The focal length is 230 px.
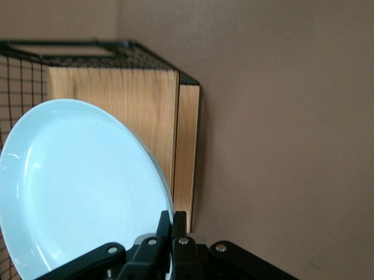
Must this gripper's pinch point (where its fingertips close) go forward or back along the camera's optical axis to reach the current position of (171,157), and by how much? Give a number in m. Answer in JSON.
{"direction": "forward", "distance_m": 0.074}

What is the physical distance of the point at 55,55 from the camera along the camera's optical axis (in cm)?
20.6

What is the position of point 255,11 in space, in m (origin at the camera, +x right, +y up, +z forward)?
(0.102, 0.199, 0.345)

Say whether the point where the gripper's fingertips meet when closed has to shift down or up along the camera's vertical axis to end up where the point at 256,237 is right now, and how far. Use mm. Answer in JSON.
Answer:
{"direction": "down", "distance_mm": 111}

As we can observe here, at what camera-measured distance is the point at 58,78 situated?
251mm

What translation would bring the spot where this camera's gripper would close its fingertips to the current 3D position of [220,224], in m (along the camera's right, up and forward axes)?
(0.069, -0.092, 0.243)

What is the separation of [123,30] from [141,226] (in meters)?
0.35

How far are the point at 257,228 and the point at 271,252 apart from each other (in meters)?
0.05

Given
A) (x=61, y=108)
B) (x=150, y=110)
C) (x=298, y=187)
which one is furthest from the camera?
(x=298, y=187)

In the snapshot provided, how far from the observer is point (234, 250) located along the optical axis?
10.7 cm

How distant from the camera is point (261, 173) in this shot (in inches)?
14.95

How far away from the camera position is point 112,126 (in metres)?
0.16

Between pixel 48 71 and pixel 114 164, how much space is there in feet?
0.52

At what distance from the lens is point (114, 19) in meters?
0.39

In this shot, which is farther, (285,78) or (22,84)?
(22,84)

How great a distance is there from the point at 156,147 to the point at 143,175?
0.08m

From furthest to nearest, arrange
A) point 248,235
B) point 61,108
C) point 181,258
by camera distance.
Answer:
point 248,235
point 61,108
point 181,258

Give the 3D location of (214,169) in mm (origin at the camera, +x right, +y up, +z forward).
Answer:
(45, -50, 393)

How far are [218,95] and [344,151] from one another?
0.22 m

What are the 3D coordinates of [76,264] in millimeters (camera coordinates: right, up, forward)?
(-49, -55, 99)

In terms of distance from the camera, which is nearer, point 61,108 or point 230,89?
point 61,108

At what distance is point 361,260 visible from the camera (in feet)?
1.20

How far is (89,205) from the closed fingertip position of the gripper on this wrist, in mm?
79

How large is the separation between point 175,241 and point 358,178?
36.0 centimetres

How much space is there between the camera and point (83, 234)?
19.8 cm

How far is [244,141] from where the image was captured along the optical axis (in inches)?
14.84
